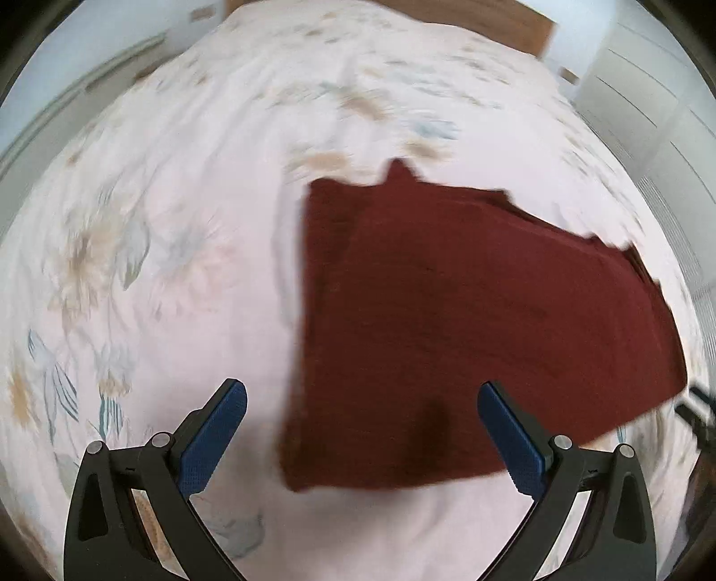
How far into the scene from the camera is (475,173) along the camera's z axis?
11.21 inches

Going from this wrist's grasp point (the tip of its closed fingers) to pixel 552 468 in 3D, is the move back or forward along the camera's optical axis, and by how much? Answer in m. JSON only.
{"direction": "back", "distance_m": 0.077}

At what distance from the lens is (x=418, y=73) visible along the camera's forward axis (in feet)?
1.51

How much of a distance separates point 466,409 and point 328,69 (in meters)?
0.59

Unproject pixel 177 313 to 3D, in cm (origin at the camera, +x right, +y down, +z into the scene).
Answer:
(-12.9, 0.9, 16.3)

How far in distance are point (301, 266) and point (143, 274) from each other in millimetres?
132

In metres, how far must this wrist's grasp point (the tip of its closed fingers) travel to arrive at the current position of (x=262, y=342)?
0.07

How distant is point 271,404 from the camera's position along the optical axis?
154 mm

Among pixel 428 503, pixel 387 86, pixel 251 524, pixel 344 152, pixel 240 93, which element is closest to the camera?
pixel 251 524

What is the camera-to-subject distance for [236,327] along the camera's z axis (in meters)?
0.17

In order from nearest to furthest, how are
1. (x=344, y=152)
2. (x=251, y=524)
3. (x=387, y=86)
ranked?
1. (x=251, y=524)
2. (x=344, y=152)
3. (x=387, y=86)

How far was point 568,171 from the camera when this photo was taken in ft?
1.22

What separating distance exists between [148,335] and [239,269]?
0.281 feet

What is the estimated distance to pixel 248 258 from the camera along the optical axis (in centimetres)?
19.1

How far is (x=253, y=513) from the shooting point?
12.0 cm

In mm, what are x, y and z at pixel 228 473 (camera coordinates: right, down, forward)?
(-80, 105, 129)

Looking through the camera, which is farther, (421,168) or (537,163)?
(537,163)

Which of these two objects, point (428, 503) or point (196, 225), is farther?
point (196, 225)

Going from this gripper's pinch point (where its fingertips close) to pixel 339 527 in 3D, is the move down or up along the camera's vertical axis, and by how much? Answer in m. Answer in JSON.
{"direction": "down", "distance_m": 0.104}

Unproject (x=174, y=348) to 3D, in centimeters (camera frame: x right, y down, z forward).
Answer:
(-12.5, 3.3, 15.3)

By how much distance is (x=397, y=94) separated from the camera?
1.198ft

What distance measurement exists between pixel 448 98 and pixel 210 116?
423 mm

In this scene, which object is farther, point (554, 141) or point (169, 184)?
point (554, 141)

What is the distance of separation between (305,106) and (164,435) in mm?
394

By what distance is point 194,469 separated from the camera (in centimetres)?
6.2

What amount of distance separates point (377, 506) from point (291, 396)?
90 millimetres

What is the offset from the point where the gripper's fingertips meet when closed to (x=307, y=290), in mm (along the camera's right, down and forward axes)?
(-35, -41, 52)
